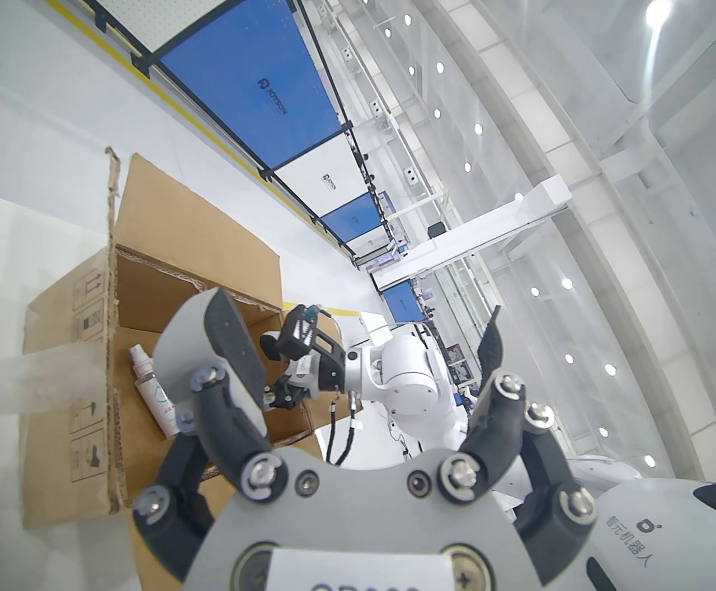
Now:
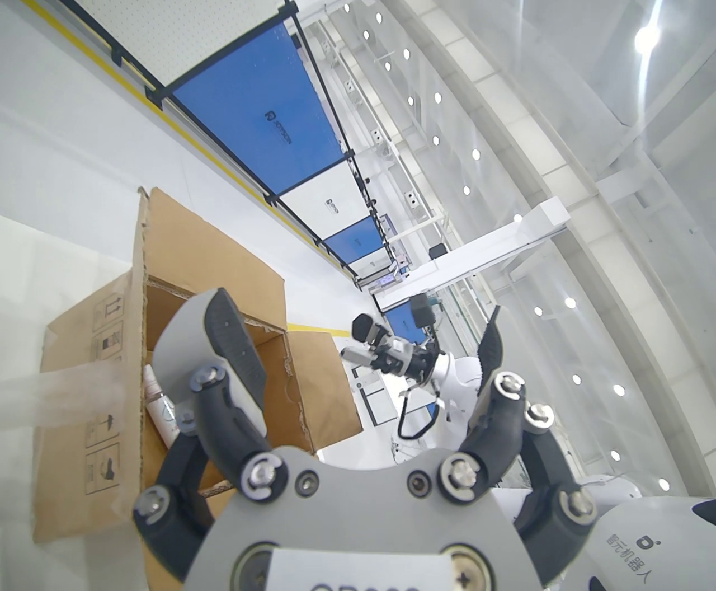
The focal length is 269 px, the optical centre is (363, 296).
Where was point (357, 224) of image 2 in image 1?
[355, 201]
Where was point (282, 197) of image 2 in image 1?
[277, 171]
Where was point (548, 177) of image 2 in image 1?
[551, 154]
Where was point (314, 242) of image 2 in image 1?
[311, 219]
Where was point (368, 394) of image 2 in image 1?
hidden
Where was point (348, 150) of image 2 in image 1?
[345, 122]
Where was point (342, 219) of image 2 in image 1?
[339, 196]
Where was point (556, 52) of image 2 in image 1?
[564, 23]
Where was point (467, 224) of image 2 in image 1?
[467, 202]
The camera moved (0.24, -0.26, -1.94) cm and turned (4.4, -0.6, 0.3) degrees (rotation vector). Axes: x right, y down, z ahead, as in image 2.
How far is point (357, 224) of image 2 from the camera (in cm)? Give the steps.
Match in image 1: (355, 201)
Lens distortion: small
Without the rotation = (355, 201) rotated by (-4.4, 0.6, -0.3) degrees = (358, 224)
Disparity in x = 358 − 357 = 1 px, too small to triangulate
Estimated depth ≈ 421.7 cm
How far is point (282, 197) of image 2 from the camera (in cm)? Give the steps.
Match in image 1: (277, 171)
Lens distortion: small
Without the rotation = (277, 171) rotated by (-4.4, 0.6, -0.3) degrees = (282, 196)
Disparity in y = 196 − 197 = -1 px, too small to triangulate
Estimated depth ≈ 307.8 cm
